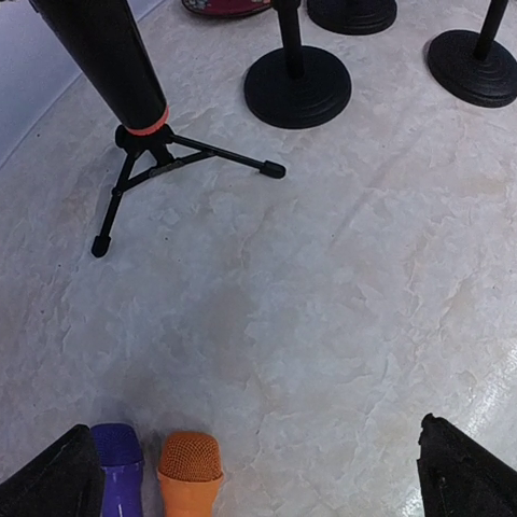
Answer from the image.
To reach the tripod stand at pixel <156, 142>, the round-based stand at pixel <345, 16> would have to move horizontally in the image, toward the left.
Sliding the round-based stand at pixel <345, 16> over to the tripod stand at pixel <156, 142> would move it in the image in this vertical direction: down.
